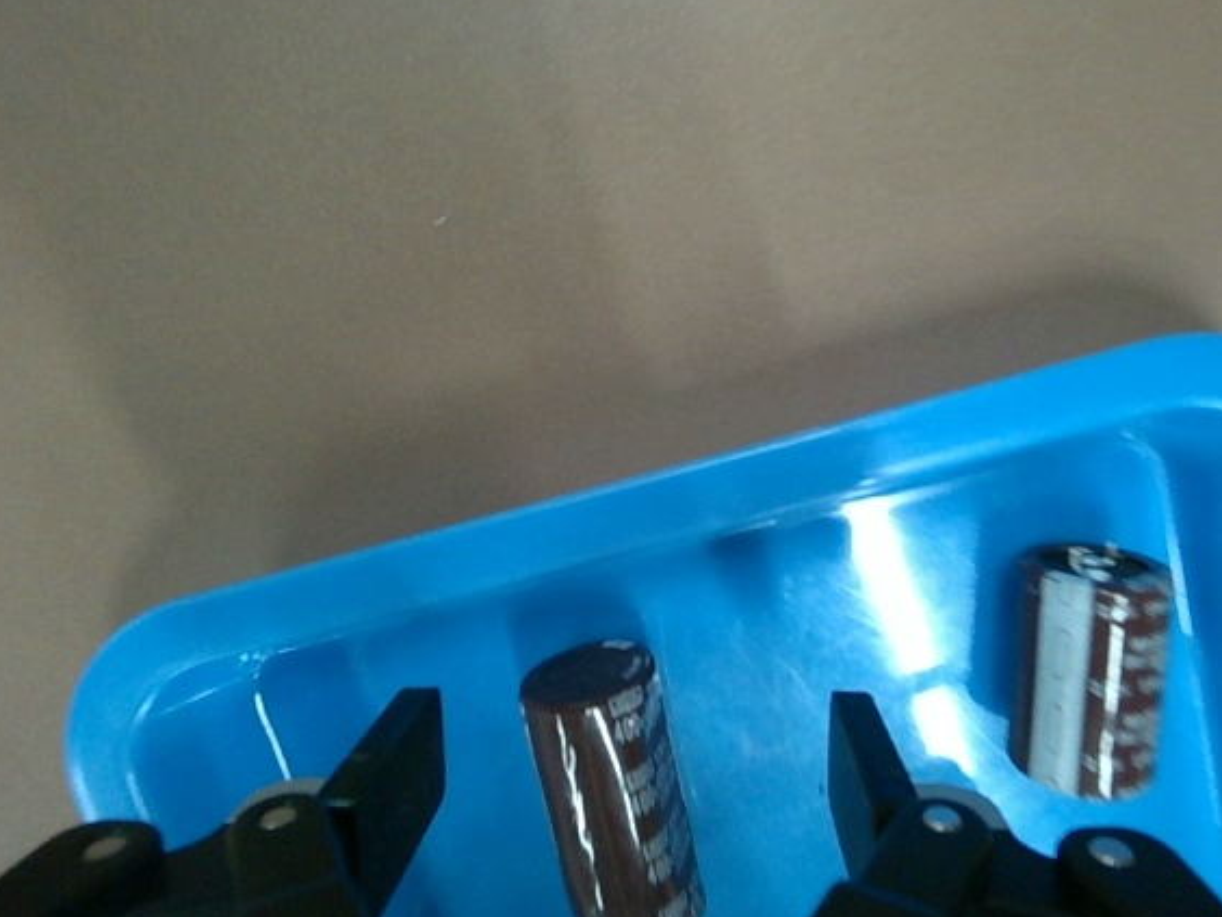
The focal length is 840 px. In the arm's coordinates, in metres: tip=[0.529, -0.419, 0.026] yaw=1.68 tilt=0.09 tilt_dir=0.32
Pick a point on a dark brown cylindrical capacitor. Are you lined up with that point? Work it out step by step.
Dark brown cylindrical capacitor: at (590, 701)
Going straight down, the gripper lands at: (635, 737)
Error right in the picture ≈ -0.009 m
Error up in the picture ≈ 0.008 m
Picture right, in the arm's axes = (cos(yaw), sin(yaw)) = (cos(1.68), sin(1.68)) = (-0.109, 0.994)
Picture up, in the arm's axes = (-sin(yaw), cos(yaw)) = (-0.994, -0.109)
Move = error right × picture right + error up × picture up = -0.009 × (-0.109, 0.994) + 0.008 × (-0.994, -0.109) = (-0.007, -0.010) m
Target = tip + move = (0.529, -0.419) + (-0.007, -0.010) = (0.522, -0.429) m
Distance to move = √((-0.007)² + (-0.010)²) = 0.012 m
Lined up (within 0.02 m)? 0.012 < 0.02, so yes
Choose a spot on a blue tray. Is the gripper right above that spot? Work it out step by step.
Blue tray: at (789, 571)
Going straight down, the gripper lands at: (635, 737)
Error right in the picture ≈ 0.034 m
Error up in the picture ≈ 0.025 m
Picture right, in the arm's axes = (cos(yaw), sin(yaw)) = (cos(1.68), sin(1.68)) = (-0.109, 0.994)
Picture up, in the arm's axes = (-sin(yaw), cos(yaw)) = (-0.994, -0.109)
Move = error right × picture right + error up × picture up = 0.034 × (-0.109, 0.994) + 0.025 × (-0.994, -0.109) = (-0.029, 0.031) m
Target = tip + move = (0.529, -0.419) + (-0.029, 0.031) = (0.500, -0.388) m
Distance to move = √((-0.029)² + 0.031²) = 0.042 m
Lined up (within 0.02 m)? 0.042 ≥ 0.02, so no
